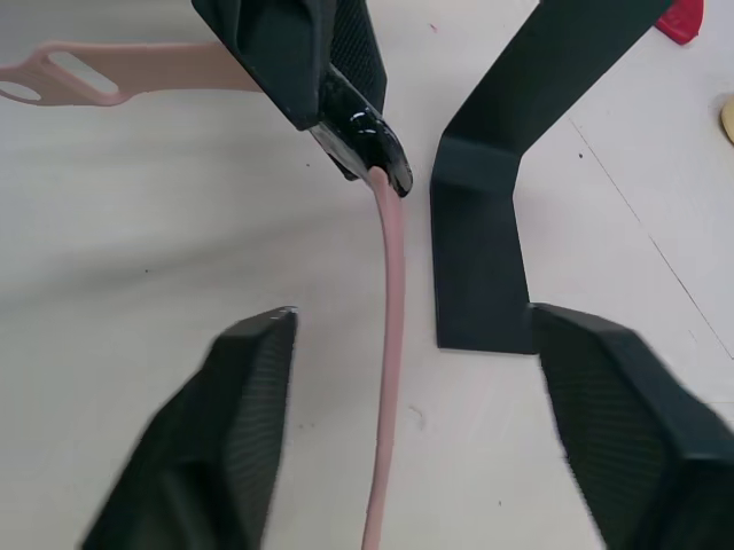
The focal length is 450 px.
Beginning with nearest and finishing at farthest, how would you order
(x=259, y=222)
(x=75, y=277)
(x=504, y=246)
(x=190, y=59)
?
(x=190, y=59), (x=75, y=277), (x=259, y=222), (x=504, y=246)

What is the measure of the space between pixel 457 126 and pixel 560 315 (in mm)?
166

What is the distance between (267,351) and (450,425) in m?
0.123

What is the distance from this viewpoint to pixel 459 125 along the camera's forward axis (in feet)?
0.762

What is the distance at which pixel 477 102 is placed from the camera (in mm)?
218

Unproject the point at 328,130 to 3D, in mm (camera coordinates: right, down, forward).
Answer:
(-8, -30, 91)

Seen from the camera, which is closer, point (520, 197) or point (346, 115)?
point (346, 115)

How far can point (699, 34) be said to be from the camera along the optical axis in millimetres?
447

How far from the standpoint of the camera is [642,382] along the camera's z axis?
0.066 metres

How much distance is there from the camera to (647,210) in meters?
0.295

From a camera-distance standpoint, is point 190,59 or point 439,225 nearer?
point 190,59

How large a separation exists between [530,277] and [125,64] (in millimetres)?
201

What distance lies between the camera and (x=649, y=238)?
0.929 ft

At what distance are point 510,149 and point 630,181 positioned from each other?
11.3cm

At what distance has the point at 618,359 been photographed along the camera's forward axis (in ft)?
0.231

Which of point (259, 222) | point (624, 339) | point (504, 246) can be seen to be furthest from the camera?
point (504, 246)

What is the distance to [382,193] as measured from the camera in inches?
3.80

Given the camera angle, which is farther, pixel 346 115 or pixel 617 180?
pixel 617 180

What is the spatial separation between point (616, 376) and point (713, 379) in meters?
0.243

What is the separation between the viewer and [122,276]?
0.543 ft

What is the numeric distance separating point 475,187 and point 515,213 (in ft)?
0.099

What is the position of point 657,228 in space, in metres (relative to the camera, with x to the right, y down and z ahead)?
(0.189, -0.031, 0.291)

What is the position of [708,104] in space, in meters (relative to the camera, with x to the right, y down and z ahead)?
(0.297, -0.150, 0.389)
